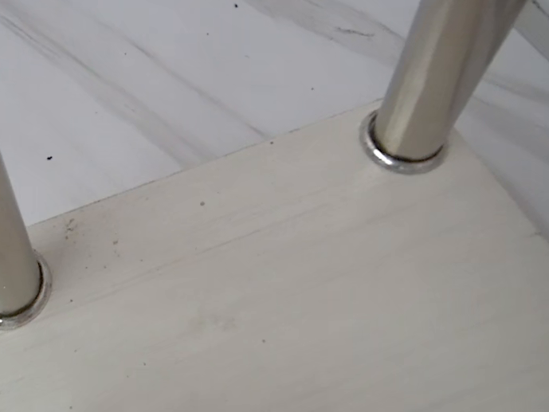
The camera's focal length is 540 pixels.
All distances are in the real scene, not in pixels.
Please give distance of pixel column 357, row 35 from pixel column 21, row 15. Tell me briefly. Close to 8.3 inches.
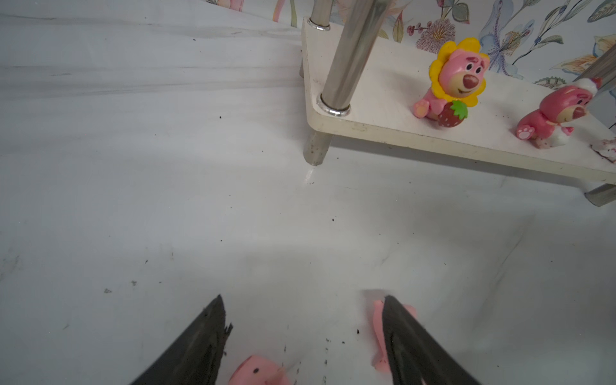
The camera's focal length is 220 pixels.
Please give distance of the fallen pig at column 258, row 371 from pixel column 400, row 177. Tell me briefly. Close to 8.7 inches.
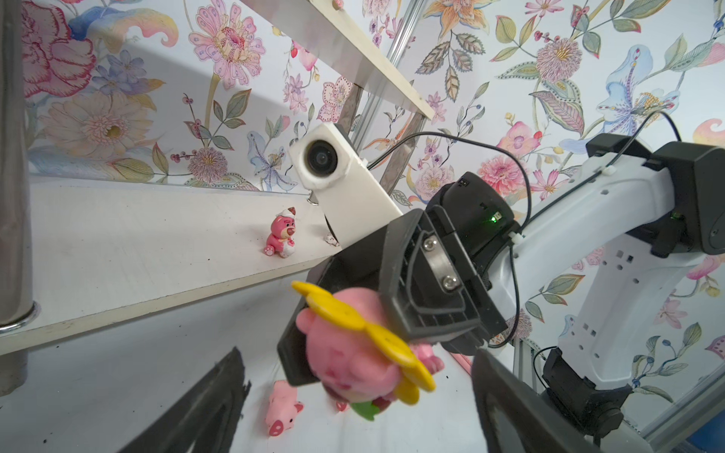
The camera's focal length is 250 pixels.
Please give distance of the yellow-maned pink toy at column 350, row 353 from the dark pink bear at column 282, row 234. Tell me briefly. Close to 12.2 inches.
